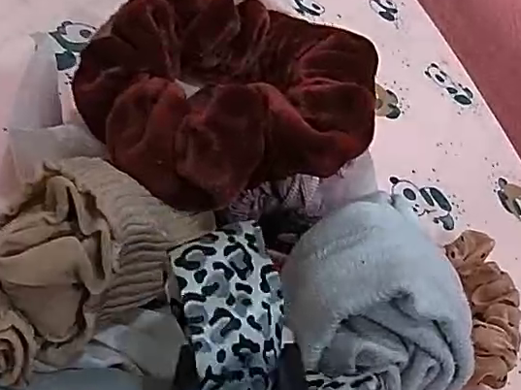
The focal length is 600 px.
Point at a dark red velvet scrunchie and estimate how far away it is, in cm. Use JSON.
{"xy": [232, 91], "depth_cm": 14.9}
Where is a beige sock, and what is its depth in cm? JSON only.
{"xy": [57, 276], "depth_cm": 11.3}
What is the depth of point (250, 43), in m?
0.168
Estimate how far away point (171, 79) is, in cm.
15.8
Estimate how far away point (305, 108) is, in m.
0.152
